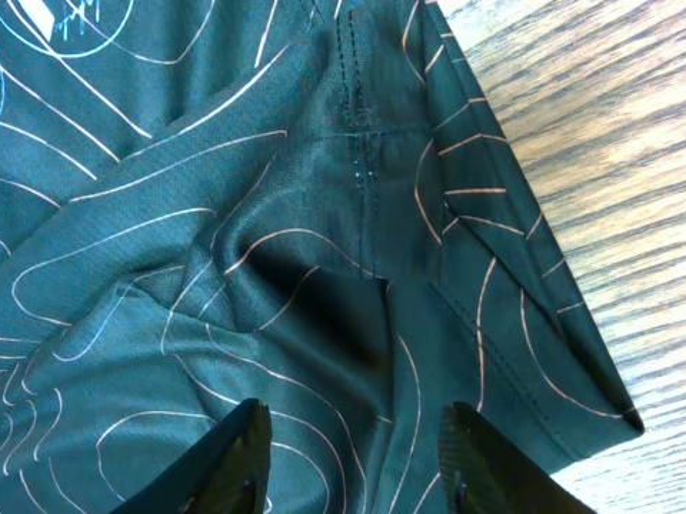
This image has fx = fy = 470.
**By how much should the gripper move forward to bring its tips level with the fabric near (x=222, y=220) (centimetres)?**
5.1 centimetres

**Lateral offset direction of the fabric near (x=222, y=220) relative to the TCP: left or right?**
Left

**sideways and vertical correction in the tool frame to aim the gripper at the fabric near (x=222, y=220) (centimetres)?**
Left 3.7 centimetres, up 2.6 centimetres

